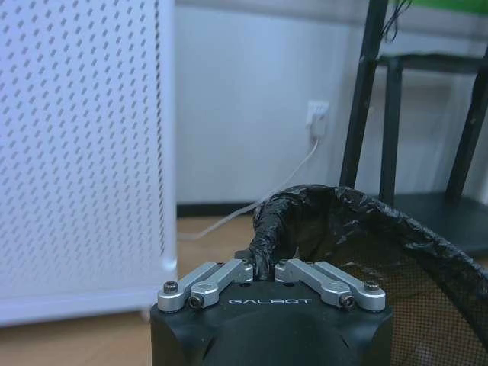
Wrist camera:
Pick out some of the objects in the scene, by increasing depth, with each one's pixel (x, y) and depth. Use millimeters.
- white perforated metal panel: [87, 210], 487 mm
- white power cable: [184, 236], 962 mm
- black metal rack: [463, 221], 1003 mm
- white power plug: [317, 118], 1064 mm

